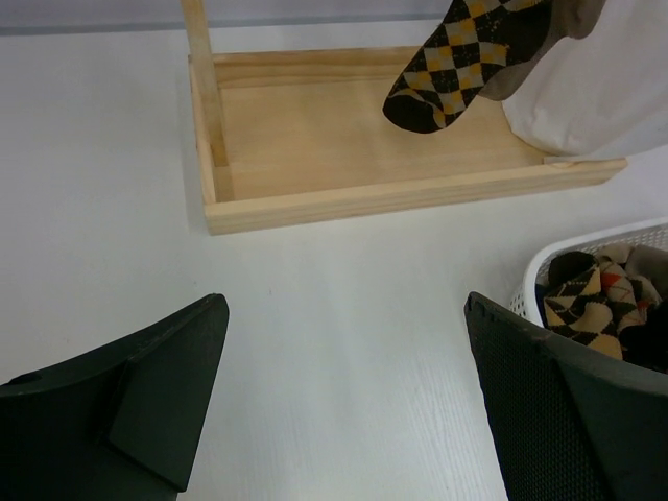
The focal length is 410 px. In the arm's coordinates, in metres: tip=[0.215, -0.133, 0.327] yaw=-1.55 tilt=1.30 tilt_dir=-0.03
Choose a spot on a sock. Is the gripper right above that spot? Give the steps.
Sock: at (483, 37)
Spot straight below the gripper: (298, 390)
Gap right in the picture ≈ 0.137 m
Gap up in the picture ≈ 0.272 m
Picture right, in the arm's axes = (cos(yaw), sin(yaw)) = (cos(-1.55), sin(-1.55)) = (0.021, -1.000)
Picture up, in the arm's axes = (-sin(yaw), cos(yaw)) = (1.000, 0.021)
Move = gap right × picture right + gap up × picture up = 0.137 × (0.021, -1.000) + 0.272 × (1.000, 0.021) = (0.275, -0.131) m
Goal = tip + move = (0.215, -0.133) + (0.275, -0.131) = (0.490, -0.264) m
Length of the move = √(0.275² + (-0.131)²) = 0.305 m
Lined up (within 0.02 m)? 0.305 ≥ 0.02, so no
